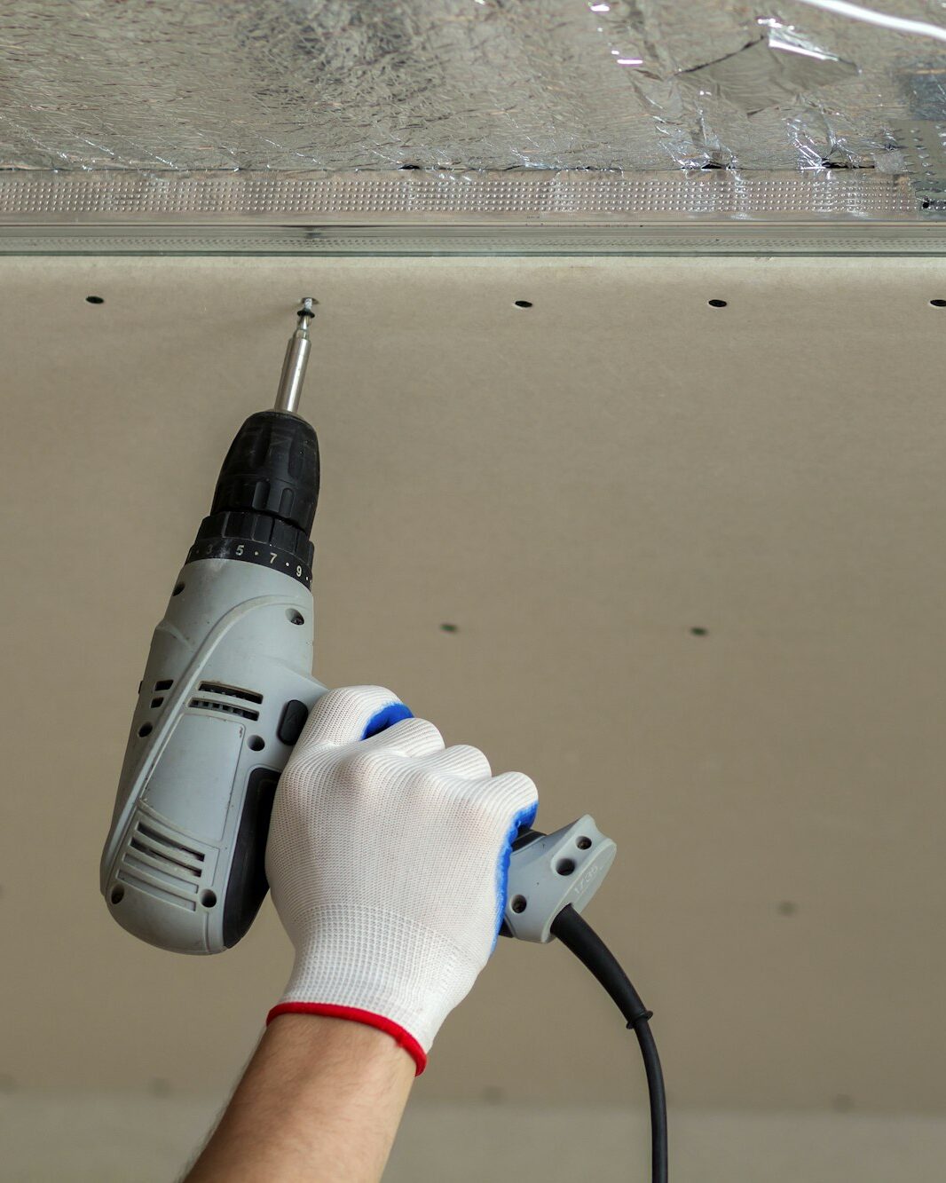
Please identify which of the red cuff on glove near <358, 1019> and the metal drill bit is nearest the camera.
The red cuff on glove.
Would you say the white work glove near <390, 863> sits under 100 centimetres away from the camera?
Yep.
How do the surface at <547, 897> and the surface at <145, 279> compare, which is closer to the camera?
The surface at <547, 897>.
